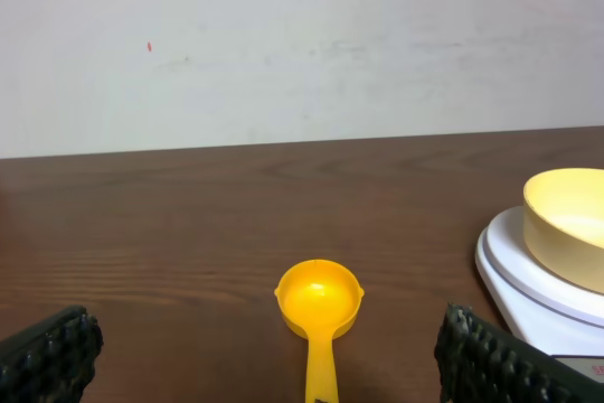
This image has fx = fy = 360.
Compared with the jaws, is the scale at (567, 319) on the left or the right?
right
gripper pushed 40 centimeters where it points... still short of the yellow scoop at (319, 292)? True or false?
False.
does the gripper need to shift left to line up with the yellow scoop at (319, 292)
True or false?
False.
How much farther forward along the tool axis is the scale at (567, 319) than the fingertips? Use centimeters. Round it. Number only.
12
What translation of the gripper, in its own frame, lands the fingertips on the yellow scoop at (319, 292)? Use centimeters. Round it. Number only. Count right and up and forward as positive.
[4, -13, 17]
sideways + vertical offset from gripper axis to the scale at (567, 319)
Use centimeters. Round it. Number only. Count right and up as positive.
[21, -11]
